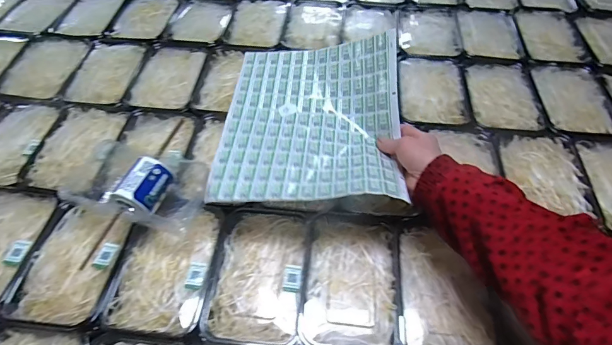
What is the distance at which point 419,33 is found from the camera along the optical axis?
2.650 feet

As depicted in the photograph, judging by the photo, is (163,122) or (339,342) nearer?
(339,342)

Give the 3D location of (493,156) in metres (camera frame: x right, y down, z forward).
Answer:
(0.304, -0.026, 0.605)

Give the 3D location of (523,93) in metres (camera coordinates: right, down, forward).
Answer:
(0.404, -0.146, 0.691)

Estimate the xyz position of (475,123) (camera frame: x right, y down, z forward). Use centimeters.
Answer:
(29.6, -8.6, 65.1)

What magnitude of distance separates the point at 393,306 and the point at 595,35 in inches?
29.83

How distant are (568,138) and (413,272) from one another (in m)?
0.381

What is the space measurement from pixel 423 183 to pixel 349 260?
14.3 centimetres

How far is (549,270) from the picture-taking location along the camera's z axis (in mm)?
327

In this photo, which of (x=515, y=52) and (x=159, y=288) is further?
(x=515, y=52)

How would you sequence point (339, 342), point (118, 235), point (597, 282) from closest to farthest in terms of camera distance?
point (597, 282)
point (339, 342)
point (118, 235)

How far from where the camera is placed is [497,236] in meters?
0.362

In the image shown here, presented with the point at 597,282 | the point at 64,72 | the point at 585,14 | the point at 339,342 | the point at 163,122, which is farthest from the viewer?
the point at 585,14

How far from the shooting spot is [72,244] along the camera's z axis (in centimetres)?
51.7

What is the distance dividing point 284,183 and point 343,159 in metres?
0.091

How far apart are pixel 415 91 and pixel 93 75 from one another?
0.628m

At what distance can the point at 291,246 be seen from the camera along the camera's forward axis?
1.668 ft

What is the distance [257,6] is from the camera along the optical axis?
86.3cm

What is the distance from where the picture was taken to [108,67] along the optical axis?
0.749 meters

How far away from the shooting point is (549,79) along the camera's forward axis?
713mm

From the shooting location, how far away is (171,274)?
49.0cm

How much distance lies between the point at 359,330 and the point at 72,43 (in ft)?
2.655

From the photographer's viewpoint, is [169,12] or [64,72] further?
[169,12]
